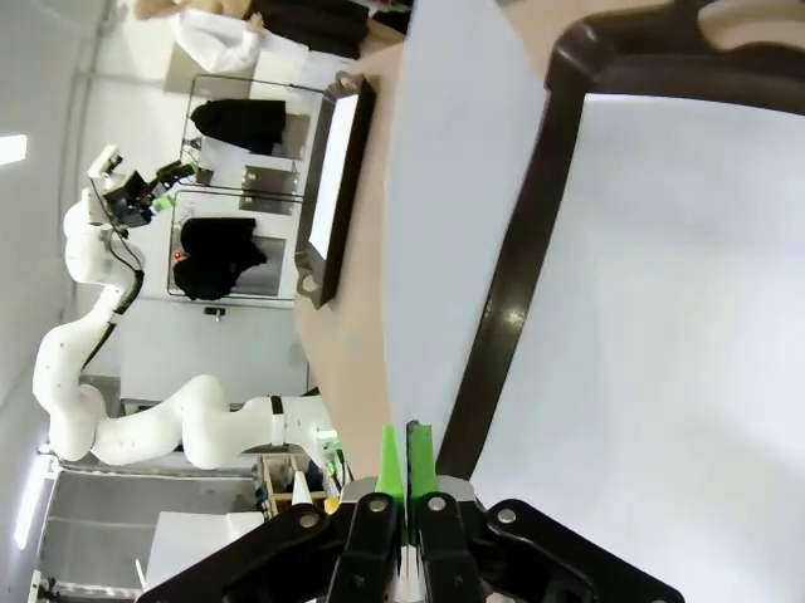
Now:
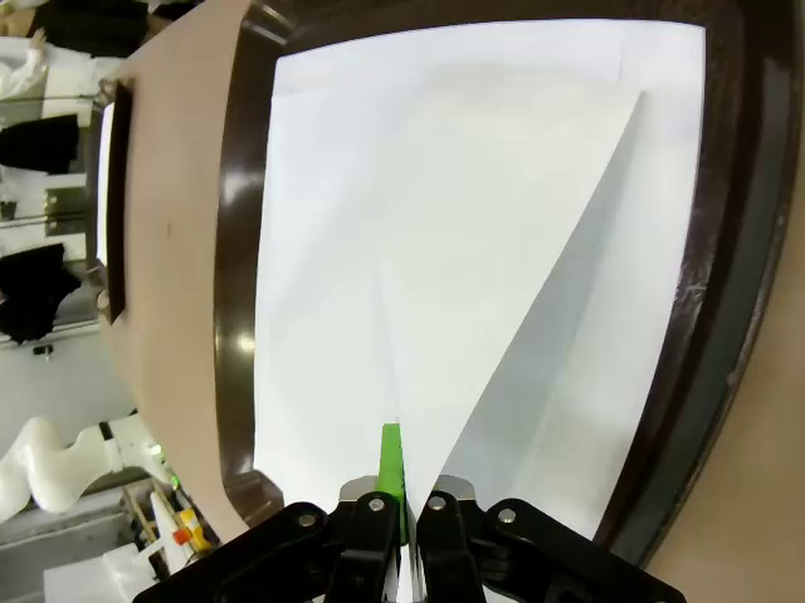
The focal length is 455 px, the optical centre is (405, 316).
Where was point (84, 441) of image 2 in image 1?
[252, 409]
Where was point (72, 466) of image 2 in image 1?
[232, 429]
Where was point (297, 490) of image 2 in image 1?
hidden
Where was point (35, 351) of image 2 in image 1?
[206, 310]
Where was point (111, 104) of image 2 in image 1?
[349, 98]
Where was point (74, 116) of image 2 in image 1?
[283, 103]
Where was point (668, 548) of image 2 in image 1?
out of view
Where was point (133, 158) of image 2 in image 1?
[375, 156]
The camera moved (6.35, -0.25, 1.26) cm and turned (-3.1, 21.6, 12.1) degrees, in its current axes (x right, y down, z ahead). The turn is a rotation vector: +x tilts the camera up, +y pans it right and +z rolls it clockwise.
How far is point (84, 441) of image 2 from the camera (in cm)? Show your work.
In image 1: (252, 409)
Lens distortion: too large to triangulate
Depth by eye ≈ 78.1 cm
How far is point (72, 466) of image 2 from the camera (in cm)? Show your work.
In image 1: (232, 429)
Lens distortion: too large to triangulate
Depth by eye ≈ 72.9 cm
